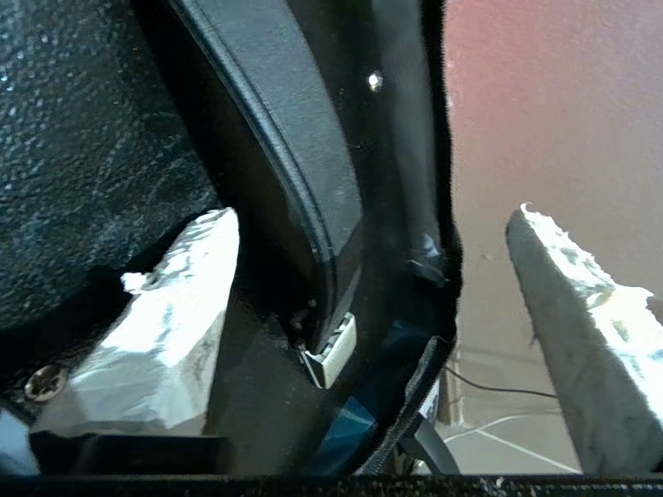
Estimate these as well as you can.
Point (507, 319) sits 574 mm from the camera.
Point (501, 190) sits 463 mm from the camera.
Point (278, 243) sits 142 mm from the camera.
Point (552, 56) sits 360 mm from the camera.
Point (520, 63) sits 379 mm from the camera.
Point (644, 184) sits 375 mm from the camera.
